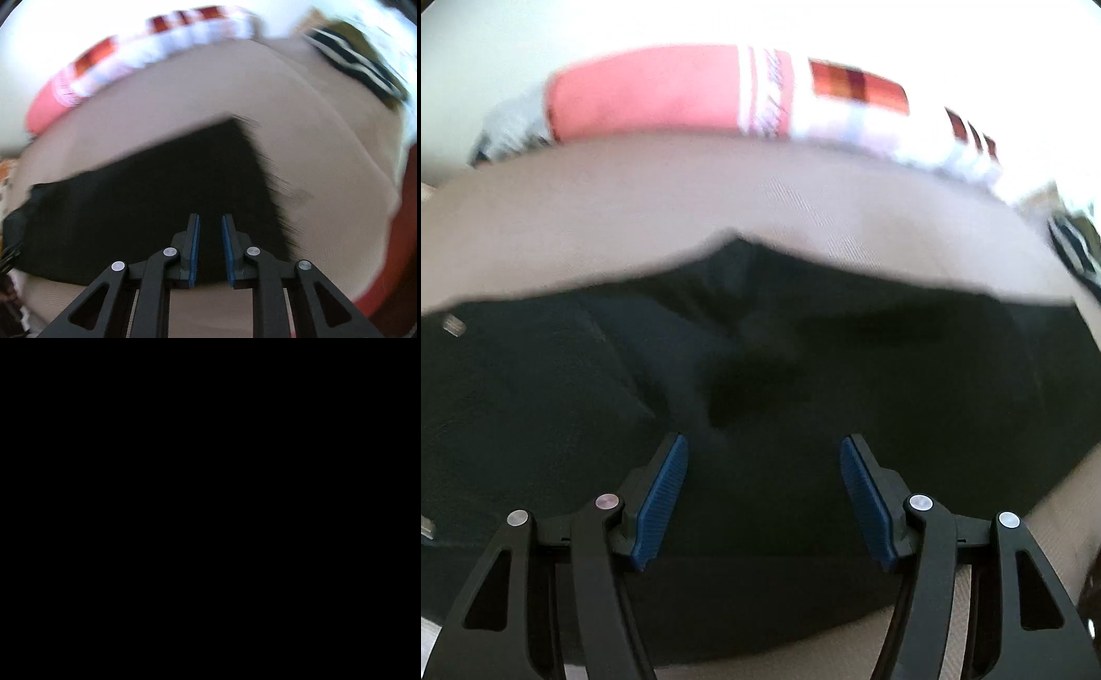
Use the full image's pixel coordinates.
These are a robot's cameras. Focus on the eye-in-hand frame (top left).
Q1. is the spot at pixel <89, 150> more distant from the lens than the spot at pixel <218, 155>
Return a boolean.
A1. true

Q2. how far away is the black pants seen at <154, 195> from the camera in this shot
A2. Approximately 21.4 cm.

Q3. The spot at pixel <246, 68> vs the spot at pixel <145, 226>: is the first one farther from the camera? Return a boolean.
A3. true

Q4. From the camera, how far is the spot at pixel <332, 189>?
A4. It's roughly 17.6 cm from the lens.

Q5. how far away is the spot at pixel <216, 56> from the camera in this shot
A5. Its depth is about 37.9 cm.

Q6. Kindly provide the distance between the black pants seen at <154, 195> and the spot at pixel <145, 226>.
A6. The distance is about 4.3 cm.

Q7. What's the camera depth reading for the spot at pixel <290, 118>?
A7. It's about 24.0 cm away.

